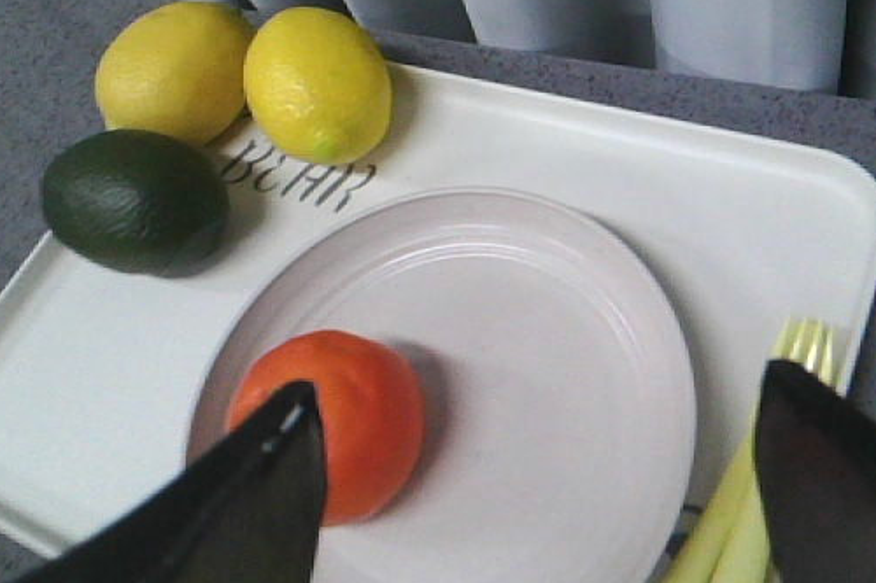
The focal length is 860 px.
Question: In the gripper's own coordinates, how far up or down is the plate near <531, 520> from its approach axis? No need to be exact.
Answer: It's 6 inches down.

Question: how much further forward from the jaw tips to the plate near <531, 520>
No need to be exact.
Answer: It's 6 inches.

